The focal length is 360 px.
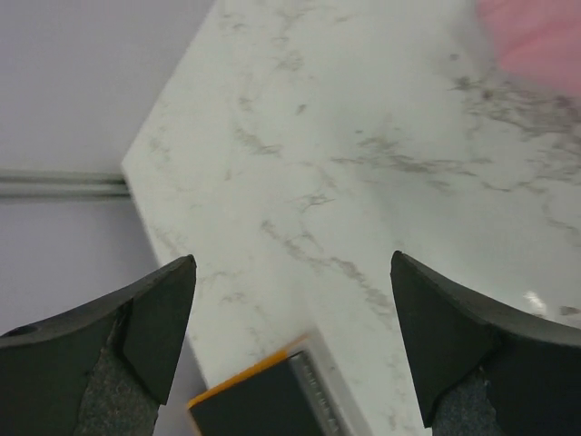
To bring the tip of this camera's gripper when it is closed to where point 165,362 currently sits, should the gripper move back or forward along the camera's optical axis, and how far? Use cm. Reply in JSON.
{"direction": "back", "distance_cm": 3.3}

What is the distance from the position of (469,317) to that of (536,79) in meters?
0.187

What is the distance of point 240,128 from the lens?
359mm

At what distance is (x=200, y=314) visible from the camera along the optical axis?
0.419 m

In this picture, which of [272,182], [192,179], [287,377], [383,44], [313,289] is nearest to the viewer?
[383,44]

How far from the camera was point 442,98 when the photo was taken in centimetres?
23.7

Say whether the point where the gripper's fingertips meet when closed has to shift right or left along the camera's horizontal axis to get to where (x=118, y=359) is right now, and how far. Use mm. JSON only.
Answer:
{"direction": "left", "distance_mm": 41}

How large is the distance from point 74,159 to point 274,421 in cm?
41.2

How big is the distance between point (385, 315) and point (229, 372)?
0.688ft

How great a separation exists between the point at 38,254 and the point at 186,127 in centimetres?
23.9

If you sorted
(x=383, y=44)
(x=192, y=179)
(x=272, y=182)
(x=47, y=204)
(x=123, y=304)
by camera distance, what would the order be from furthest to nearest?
(x=47, y=204)
(x=192, y=179)
(x=272, y=182)
(x=383, y=44)
(x=123, y=304)

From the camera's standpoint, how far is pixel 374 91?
267 millimetres

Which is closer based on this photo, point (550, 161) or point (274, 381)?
point (550, 161)

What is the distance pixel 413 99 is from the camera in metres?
0.249

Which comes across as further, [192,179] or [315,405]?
[192,179]

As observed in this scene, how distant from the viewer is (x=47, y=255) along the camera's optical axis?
0.436 m

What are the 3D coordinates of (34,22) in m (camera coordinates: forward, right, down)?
(0.309, -0.229, -0.172)

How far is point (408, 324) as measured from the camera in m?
0.127

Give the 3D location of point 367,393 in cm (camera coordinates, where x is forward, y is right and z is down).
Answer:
(28.6, 5.8, 14.1)

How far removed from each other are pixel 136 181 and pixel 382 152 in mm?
365

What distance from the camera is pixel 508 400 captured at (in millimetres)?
68

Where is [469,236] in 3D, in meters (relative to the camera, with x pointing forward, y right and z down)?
(0.231, 0.114, 0.011)

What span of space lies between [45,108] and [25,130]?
3.9cm

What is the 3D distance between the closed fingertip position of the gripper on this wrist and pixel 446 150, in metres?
0.150

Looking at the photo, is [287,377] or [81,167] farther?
[81,167]

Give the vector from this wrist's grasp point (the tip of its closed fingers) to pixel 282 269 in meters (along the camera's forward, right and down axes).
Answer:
(0.185, -0.010, 0.028)

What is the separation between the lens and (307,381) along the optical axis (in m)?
0.281
